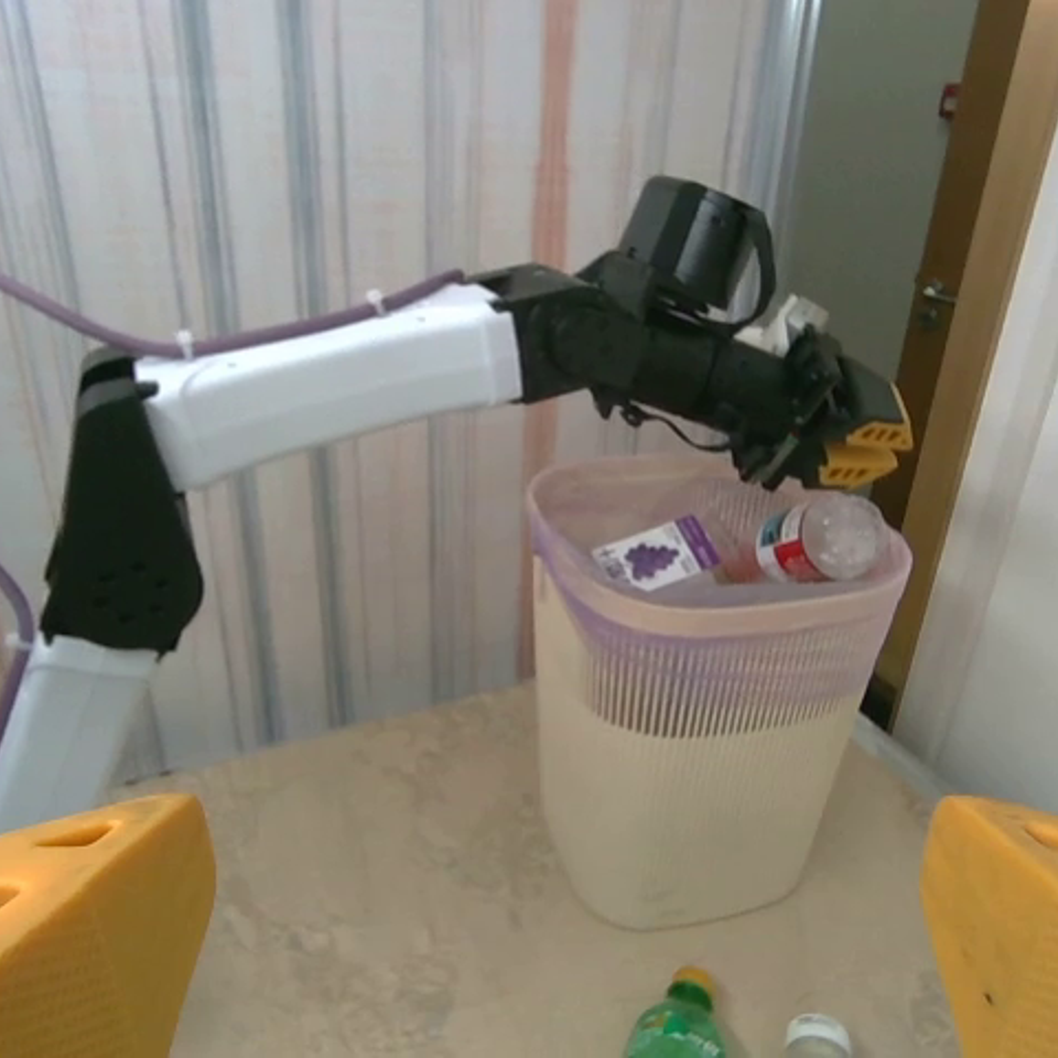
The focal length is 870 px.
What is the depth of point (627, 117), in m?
0.81
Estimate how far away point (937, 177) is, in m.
2.27
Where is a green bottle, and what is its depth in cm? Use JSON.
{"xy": [677, 1026], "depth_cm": 53.4}
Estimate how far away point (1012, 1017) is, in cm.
7.6
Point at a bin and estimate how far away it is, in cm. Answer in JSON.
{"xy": [695, 717], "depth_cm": 55.7}
